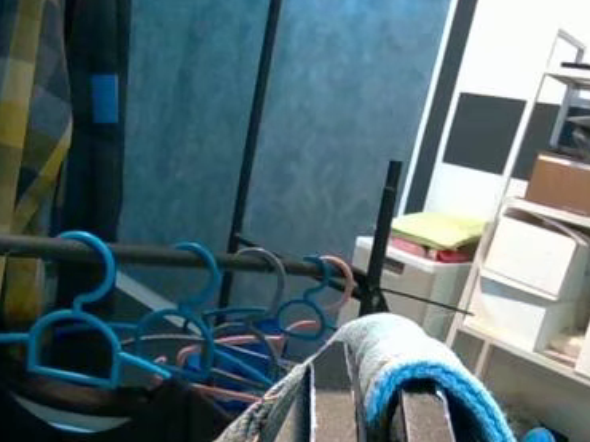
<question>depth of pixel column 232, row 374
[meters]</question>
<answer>approx. 0.607 m</answer>
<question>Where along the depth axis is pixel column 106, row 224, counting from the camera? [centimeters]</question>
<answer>approx. 65.2 cm</answer>
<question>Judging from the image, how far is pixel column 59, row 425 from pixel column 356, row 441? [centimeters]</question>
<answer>approx. 51.5 cm</answer>
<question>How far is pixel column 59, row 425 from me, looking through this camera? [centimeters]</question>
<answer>approx. 52.8 cm</answer>
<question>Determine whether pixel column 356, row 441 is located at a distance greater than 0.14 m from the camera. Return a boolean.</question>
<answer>false</answer>
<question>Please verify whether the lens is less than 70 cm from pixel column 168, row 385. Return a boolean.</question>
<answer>true</answer>
